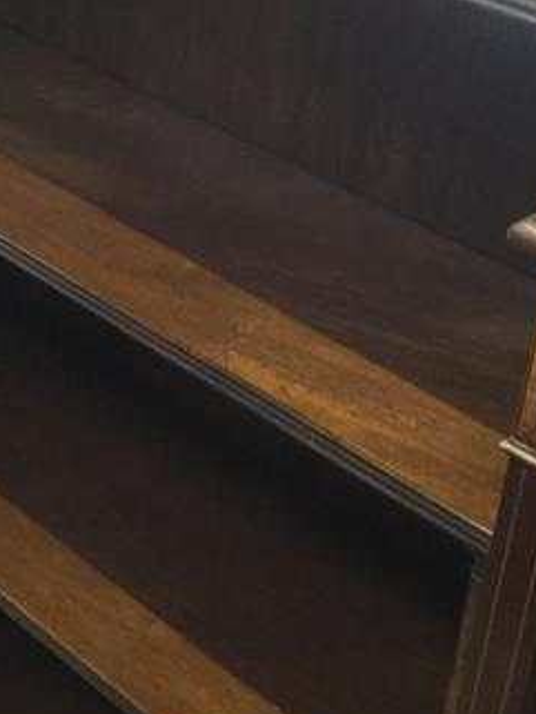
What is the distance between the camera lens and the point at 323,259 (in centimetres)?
109

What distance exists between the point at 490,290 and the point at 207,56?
1.14ft

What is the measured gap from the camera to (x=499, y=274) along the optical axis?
1.08 meters

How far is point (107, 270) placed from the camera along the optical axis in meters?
1.06

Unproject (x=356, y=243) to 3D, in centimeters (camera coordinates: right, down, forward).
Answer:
(7, -8, 111)

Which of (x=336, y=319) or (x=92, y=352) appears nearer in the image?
(x=336, y=319)

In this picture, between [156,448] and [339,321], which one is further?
[156,448]

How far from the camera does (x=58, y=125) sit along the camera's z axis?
1.26 m

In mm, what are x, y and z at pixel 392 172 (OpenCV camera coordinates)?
(93, -138, 1146)

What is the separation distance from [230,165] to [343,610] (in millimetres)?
369

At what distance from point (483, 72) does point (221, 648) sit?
18.5 inches

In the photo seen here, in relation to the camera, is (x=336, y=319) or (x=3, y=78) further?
(x=3, y=78)

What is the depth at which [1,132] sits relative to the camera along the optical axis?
1.25 metres

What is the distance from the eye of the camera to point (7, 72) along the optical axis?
1.36 m

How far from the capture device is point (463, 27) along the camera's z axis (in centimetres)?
105

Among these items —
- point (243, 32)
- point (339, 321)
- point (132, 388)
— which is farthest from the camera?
point (132, 388)

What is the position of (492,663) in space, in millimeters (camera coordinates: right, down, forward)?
(126, 172, 839)

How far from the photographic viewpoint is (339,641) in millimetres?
1167

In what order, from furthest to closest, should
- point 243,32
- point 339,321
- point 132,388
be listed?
1. point 132,388
2. point 243,32
3. point 339,321

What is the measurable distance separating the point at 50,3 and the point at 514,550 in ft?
2.62

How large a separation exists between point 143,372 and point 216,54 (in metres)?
0.33

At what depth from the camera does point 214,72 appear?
1.25 meters

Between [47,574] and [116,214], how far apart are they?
12.0 inches
